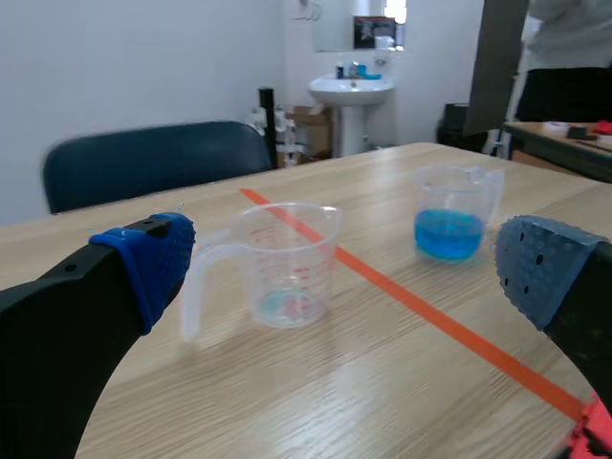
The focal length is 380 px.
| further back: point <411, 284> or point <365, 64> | Point <365, 64>. |
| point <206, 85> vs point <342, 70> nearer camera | Point <206, 85>. |
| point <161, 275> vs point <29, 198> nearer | Point <161, 275>. |
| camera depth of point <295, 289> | 30 centimeters. |
